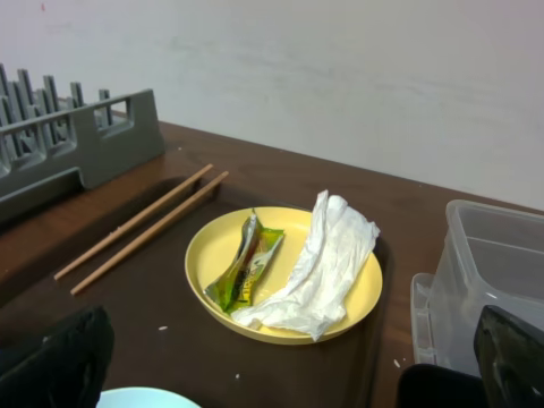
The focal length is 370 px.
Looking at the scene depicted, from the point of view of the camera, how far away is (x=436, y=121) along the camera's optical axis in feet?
1.737

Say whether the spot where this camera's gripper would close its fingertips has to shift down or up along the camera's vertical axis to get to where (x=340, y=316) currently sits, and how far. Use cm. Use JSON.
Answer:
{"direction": "down", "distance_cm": 5.7}

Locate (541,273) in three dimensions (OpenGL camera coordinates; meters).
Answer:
(0.246, -0.064, -0.322)

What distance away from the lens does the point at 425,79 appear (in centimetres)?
51.0

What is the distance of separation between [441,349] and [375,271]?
3.53 inches

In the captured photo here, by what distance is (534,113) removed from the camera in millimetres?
481

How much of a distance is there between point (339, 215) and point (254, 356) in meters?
0.180

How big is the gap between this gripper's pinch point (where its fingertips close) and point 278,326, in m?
0.195

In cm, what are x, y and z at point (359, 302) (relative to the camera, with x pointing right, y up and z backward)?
(7.8, -8.7, -32.4)

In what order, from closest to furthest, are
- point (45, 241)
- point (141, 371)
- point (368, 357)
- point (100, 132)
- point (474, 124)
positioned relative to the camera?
1. point (141, 371)
2. point (368, 357)
3. point (45, 241)
4. point (100, 132)
5. point (474, 124)

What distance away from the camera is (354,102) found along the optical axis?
1.838ft

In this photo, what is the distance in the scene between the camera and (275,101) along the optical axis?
1.980 ft

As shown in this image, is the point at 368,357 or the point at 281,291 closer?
the point at 368,357

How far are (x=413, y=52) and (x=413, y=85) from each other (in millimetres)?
45

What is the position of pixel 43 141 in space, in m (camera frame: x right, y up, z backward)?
(-0.241, 0.067, -0.397)

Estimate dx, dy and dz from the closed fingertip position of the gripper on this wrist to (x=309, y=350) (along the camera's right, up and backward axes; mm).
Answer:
(26, -81, -193)

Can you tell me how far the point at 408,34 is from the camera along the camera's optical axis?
494mm

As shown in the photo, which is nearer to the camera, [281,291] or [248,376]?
[248,376]

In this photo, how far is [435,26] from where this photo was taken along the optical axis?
478 millimetres

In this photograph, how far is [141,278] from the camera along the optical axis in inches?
13.43

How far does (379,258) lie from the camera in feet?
1.299

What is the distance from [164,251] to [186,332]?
0.107 metres

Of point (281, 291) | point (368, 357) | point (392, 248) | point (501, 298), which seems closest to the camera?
point (501, 298)

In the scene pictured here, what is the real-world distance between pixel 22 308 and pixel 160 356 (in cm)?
12.3

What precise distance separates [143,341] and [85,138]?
27.1cm

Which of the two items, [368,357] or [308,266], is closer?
[368,357]

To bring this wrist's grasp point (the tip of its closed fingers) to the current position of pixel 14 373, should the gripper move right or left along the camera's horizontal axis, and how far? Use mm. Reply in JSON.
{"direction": "left", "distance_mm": 51}
